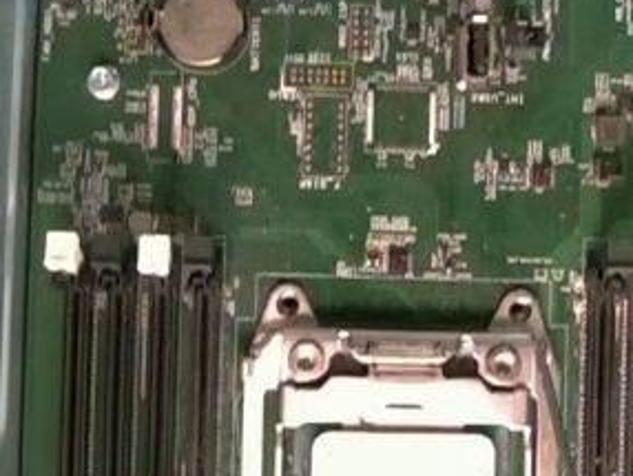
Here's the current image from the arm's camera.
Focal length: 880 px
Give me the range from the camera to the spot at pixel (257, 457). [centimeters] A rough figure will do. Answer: Estimated at 21 cm.
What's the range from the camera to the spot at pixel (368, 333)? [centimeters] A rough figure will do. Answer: Roughly 21 cm.
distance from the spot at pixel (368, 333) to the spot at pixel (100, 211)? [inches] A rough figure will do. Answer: They're about 3 in apart.
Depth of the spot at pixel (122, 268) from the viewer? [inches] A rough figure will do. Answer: That's 8 in.
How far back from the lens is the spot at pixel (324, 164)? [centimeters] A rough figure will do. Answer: Roughly 21 cm.
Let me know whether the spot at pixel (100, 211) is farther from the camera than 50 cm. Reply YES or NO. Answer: NO.
